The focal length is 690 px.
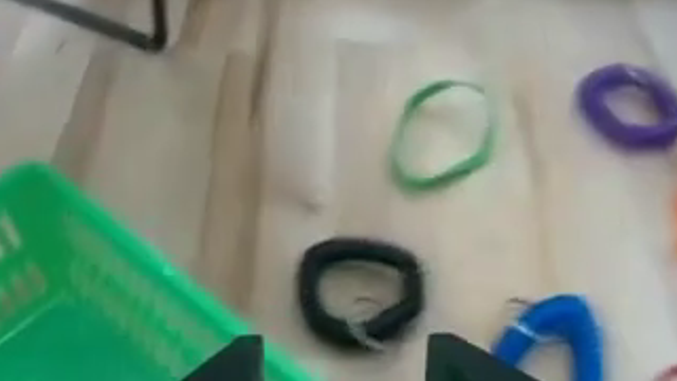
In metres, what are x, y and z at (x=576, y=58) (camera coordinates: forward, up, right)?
(0.389, 0.071, 0.129)

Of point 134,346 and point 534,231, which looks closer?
point 134,346

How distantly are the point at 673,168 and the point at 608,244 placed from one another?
6.5cm

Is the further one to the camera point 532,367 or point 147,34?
point 147,34

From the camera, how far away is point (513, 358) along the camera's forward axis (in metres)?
0.249

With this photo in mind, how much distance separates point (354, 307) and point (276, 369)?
85mm

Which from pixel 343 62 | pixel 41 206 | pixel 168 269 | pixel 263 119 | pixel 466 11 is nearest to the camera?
pixel 168 269

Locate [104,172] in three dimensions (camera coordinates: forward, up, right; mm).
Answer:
(309, 8, -108)

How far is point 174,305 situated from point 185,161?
122 mm

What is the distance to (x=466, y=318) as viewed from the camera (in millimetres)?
268

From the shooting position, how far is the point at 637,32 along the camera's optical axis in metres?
0.408

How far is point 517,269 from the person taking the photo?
0.286 m

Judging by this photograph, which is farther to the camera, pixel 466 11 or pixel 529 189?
pixel 466 11

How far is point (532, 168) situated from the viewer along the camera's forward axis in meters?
0.328

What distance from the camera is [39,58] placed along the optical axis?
0.362m

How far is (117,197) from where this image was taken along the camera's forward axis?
0.299 m

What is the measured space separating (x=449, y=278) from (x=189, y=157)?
0.431 ft

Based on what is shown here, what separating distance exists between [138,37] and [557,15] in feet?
0.791

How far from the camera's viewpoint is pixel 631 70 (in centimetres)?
36.8

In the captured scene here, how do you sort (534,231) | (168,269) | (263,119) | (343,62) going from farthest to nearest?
(343,62)
(263,119)
(534,231)
(168,269)

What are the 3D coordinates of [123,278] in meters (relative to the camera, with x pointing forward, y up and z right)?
(0.222, -0.029, -0.072)

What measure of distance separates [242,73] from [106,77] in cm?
7.1

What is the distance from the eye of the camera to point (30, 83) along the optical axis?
0.348 m
